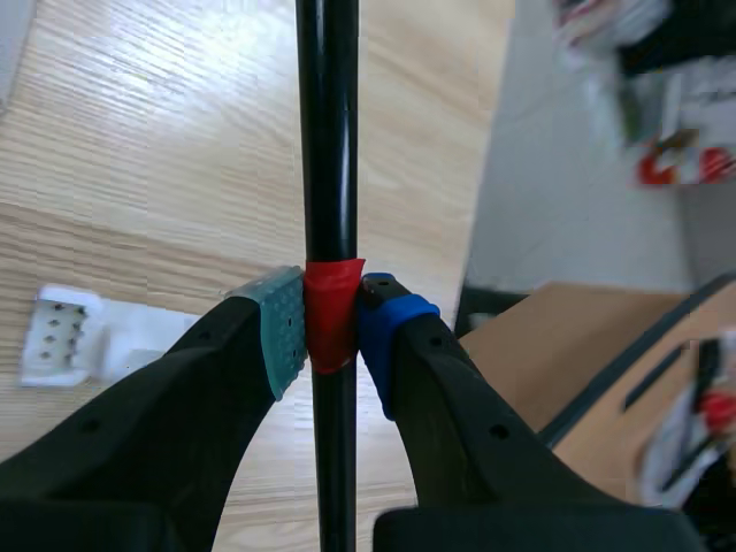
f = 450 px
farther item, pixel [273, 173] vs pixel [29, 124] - Pixel [273, 173].
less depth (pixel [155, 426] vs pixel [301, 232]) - Pixel [155, 426].
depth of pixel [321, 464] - 12.7 cm.
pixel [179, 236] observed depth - 25.4 cm.
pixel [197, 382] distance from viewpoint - 7.6 cm.
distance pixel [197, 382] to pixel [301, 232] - 22.7 cm.
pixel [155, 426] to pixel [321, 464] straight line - 7.2 cm.
